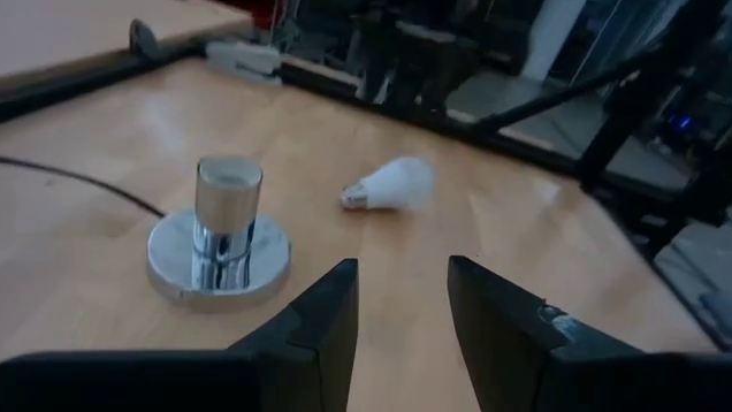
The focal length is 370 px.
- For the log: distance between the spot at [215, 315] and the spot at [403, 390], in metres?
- Approximately 0.13 m.
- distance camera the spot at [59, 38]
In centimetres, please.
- Approximately 51 cm.
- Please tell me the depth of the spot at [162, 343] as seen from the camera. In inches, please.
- Approximately 8 in.
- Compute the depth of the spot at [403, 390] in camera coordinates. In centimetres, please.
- Approximately 23 cm.
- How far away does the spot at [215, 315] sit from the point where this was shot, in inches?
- Approximately 9 in.
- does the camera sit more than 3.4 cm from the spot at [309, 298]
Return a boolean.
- True
